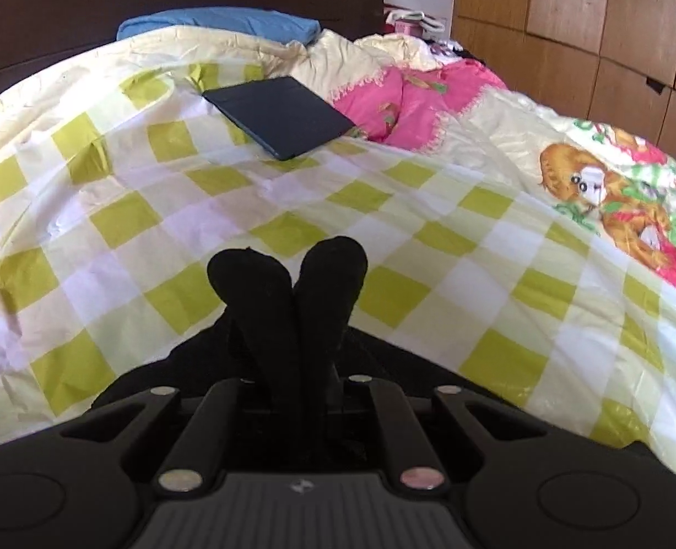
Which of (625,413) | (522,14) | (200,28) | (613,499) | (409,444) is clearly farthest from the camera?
(522,14)

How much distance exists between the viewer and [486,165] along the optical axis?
0.534m

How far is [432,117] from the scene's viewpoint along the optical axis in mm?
643

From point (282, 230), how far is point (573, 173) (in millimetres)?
513

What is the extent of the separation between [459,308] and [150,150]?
374 millimetres

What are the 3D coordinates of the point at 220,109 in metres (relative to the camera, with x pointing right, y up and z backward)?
(-0.156, 0.223, -0.512)

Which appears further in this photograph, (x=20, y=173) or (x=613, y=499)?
(x=20, y=173)

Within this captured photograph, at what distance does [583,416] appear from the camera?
242mm

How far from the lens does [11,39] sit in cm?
44.6

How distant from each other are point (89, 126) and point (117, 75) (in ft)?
0.291

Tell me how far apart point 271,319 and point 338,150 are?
0.497 metres

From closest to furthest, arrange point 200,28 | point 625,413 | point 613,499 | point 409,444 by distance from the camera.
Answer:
point 613,499 → point 409,444 → point 625,413 → point 200,28

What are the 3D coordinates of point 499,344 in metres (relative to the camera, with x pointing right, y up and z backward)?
(0.122, -0.053, -0.292)

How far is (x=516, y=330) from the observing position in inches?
11.96

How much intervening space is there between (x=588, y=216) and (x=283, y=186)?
441mm

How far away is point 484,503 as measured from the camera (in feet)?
0.168

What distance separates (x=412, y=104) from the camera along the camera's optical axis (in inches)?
27.78

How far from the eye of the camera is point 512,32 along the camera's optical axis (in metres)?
1.719

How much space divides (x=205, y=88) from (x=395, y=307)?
43.7 cm

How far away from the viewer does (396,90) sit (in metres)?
0.747

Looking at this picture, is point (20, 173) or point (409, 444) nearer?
point (409, 444)

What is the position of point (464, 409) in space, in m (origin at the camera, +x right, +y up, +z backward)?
(0.026, -0.027, -0.079)
